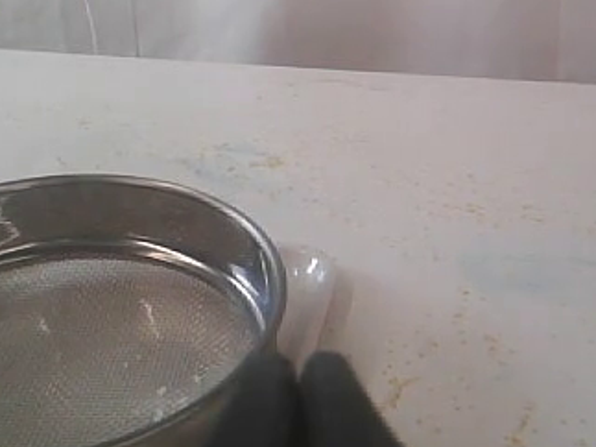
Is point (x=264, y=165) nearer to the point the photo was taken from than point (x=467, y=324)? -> No.
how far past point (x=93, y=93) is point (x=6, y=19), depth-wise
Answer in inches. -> Around 7.1 inches deeper.
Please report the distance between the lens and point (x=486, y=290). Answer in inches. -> Looks like 18.6 inches.
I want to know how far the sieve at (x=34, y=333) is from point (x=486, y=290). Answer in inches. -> ~9.0 inches
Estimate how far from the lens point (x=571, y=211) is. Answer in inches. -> Maybe 21.3 inches.
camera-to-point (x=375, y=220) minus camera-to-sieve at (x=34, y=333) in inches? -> Something like 3.6 inches.
